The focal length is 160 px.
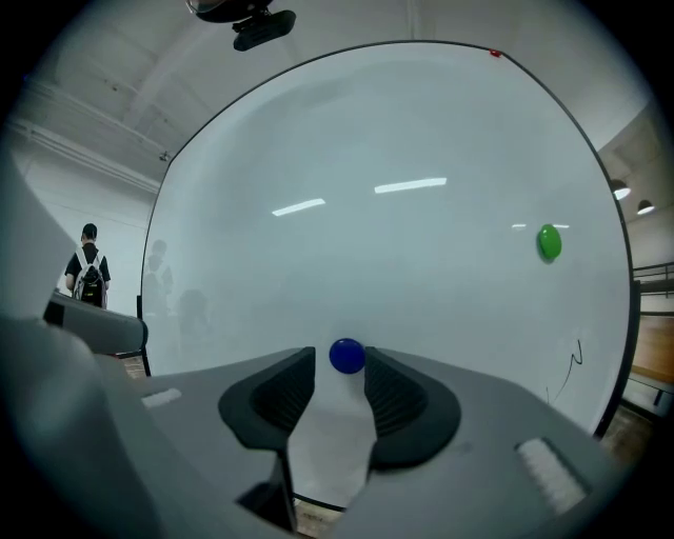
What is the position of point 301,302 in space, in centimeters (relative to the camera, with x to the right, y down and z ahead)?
(-3.2, 3.1, 13.8)

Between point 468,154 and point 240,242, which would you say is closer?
point 468,154

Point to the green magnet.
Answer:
[549, 243]

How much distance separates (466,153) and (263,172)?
228mm

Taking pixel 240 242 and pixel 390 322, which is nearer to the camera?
pixel 390 322

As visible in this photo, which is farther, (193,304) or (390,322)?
(193,304)

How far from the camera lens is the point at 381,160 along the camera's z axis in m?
0.131

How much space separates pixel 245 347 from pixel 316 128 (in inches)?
10.77

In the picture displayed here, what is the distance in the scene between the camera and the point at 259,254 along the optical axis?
0.159 metres

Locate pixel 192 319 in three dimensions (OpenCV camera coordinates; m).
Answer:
(-0.229, 0.082, 0.193)

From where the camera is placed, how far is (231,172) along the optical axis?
0.201 m

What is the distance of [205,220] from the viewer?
20.5 centimetres

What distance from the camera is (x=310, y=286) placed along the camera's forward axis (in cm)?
13.7

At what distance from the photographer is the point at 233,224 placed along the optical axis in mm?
179

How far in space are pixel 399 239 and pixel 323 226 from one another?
0.219ft

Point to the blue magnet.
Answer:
(347, 356)

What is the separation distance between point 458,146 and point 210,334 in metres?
0.367

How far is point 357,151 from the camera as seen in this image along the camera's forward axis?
0.456ft

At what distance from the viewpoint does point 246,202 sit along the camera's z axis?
176mm
